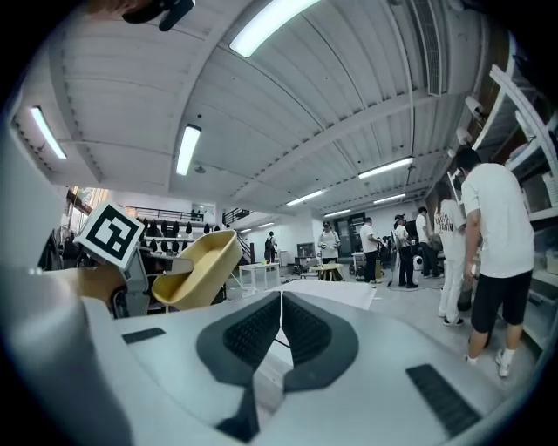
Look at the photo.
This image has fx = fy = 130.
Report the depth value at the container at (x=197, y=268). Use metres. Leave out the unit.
0.23
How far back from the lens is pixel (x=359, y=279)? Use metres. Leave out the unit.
3.21
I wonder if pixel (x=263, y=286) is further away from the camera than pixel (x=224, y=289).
yes
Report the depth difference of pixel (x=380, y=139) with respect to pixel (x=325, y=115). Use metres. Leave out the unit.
0.37
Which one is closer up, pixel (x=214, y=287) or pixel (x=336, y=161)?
pixel (x=214, y=287)
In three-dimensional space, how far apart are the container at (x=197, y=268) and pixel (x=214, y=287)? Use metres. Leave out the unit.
0.09
